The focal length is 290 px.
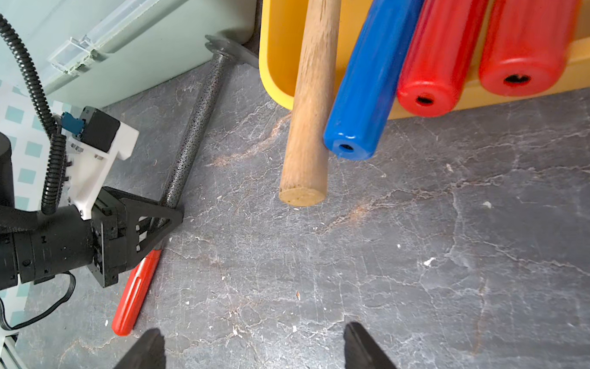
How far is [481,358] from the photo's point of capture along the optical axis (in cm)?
18.6

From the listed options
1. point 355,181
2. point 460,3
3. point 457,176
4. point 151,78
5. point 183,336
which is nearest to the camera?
point 460,3

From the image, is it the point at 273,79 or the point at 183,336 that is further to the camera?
the point at 183,336

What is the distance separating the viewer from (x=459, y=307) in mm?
196

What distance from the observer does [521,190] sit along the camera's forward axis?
7.64 inches

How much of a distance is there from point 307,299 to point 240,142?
0.17 meters

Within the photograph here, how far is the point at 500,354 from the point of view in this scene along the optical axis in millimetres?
183

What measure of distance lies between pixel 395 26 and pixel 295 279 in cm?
18.4

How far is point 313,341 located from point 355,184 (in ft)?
0.40

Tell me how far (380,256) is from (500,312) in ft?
0.23

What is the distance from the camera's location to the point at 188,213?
1.089 feet

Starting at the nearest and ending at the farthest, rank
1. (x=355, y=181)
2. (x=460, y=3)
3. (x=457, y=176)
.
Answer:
(x=460, y=3), (x=457, y=176), (x=355, y=181)

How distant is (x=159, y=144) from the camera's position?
1.282 ft

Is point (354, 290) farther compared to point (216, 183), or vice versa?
point (216, 183)

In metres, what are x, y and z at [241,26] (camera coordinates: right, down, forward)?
(-0.059, -0.158, 0.307)

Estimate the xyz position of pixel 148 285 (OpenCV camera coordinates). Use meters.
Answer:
(-0.186, 0.119, 0.341)

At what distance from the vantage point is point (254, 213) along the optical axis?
28.6 centimetres

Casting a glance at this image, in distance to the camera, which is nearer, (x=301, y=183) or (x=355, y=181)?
(x=301, y=183)

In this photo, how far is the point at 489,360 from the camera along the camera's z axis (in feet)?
0.60

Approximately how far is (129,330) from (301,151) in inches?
13.27

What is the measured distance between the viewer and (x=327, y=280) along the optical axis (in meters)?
0.24

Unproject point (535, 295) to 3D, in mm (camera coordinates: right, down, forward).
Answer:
(130, 57, 182)

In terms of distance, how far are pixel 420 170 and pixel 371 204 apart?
0.131 feet
